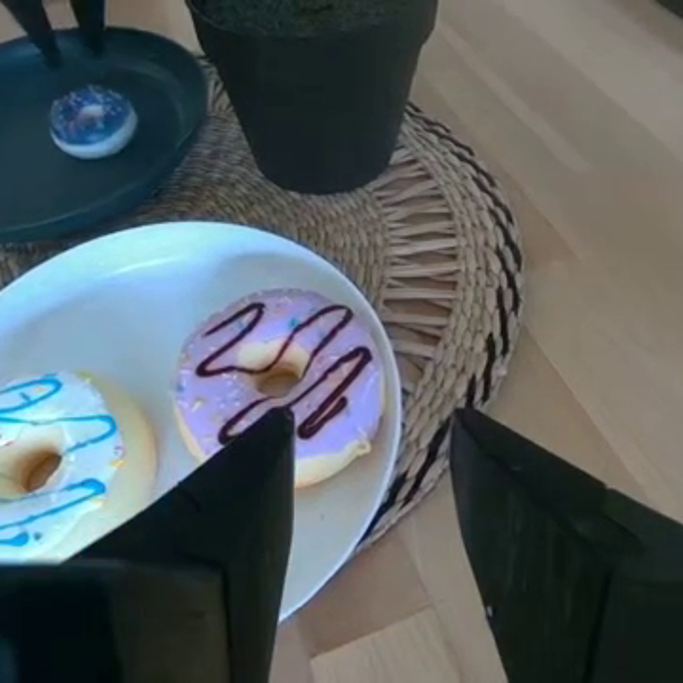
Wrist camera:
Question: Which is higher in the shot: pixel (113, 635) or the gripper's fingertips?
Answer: the gripper's fingertips

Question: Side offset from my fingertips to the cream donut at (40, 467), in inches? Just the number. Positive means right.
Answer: -4.6

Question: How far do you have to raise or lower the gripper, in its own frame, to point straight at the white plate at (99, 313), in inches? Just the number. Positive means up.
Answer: -1.4

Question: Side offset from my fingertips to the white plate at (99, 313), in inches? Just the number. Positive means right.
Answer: -4.6

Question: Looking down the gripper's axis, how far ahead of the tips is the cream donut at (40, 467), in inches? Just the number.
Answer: 4.1

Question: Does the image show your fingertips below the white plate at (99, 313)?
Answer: yes

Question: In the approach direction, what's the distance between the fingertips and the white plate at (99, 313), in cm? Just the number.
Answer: 18.3

